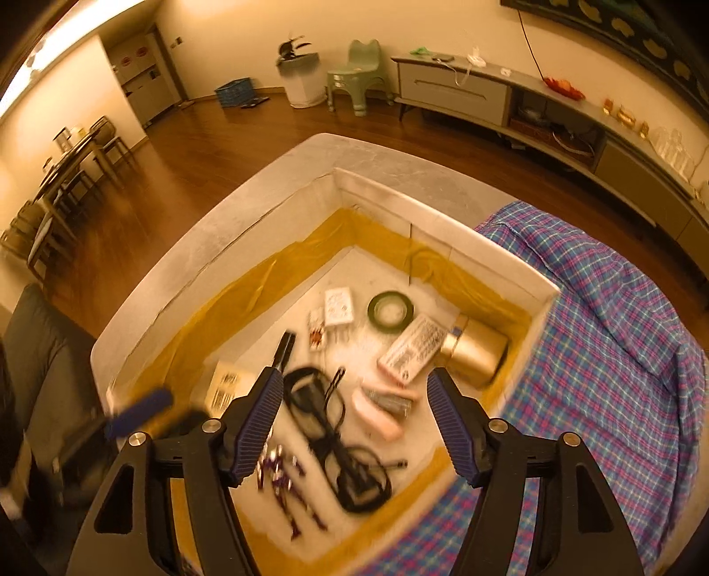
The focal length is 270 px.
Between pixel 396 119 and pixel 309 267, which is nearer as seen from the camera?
pixel 309 267

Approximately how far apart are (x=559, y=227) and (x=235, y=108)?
3.17 metres

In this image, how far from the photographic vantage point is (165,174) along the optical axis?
1665 mm

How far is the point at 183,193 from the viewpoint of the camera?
1398mm

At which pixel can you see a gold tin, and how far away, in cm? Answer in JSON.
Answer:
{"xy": [476, 350], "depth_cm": 20.8}

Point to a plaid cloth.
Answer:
(611, 319)

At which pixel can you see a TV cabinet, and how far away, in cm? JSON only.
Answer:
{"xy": [488, 92], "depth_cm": 87.3}

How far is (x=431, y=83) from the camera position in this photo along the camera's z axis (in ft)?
3.36

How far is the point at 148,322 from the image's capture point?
1.117 ft

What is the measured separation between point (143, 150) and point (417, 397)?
4158 mm

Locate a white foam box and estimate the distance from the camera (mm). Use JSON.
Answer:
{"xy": [481, 241], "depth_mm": 174}

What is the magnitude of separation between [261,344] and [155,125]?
5384mm

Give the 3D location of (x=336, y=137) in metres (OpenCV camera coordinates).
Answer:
(-0.038, -0.350, 0.510)

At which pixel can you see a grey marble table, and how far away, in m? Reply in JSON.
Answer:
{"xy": [283, 177], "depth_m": 0.456}

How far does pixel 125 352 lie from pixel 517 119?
163.2cm

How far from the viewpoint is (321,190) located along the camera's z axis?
24.3 centimetres

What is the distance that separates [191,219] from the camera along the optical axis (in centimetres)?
122.3

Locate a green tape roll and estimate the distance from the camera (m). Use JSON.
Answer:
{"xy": [391, 310], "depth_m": 0.290}

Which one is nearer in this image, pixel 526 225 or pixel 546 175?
pixel 526 225

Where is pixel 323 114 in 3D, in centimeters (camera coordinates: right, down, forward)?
(-22.4, -133.8, 162.7)

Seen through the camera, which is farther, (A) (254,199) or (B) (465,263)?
(A) (254,199)

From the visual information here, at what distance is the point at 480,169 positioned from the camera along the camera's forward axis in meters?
1.10

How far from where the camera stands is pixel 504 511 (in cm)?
4.0
